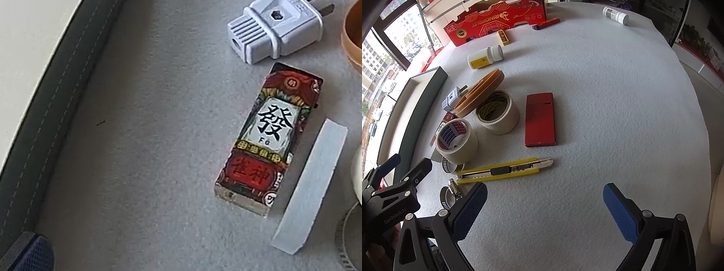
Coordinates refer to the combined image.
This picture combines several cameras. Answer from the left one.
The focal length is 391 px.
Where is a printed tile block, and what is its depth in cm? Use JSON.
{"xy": [270, 139], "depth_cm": 15.6}
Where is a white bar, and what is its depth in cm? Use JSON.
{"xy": [311, 186], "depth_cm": 13.4}
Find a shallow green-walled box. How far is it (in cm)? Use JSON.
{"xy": [93, 47], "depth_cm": 18.1}
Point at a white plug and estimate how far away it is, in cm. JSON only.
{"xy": [276, 25], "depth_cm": 17.8}
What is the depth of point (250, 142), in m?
0.156
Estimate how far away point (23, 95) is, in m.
0.176
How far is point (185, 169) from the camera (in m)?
0.162
